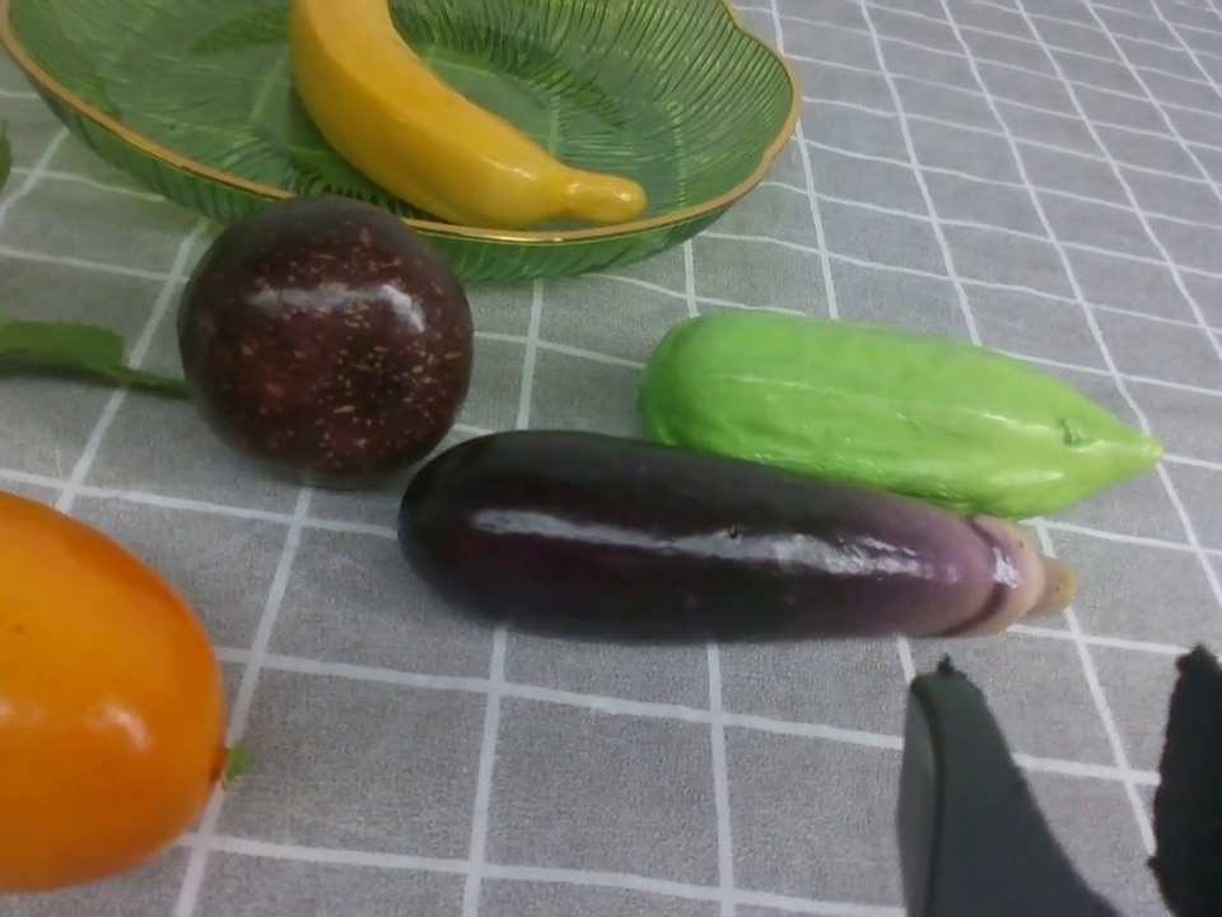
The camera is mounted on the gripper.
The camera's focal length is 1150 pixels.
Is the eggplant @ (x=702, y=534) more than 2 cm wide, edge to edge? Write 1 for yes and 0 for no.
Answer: 1
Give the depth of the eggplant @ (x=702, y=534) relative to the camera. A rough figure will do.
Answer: 10 in.
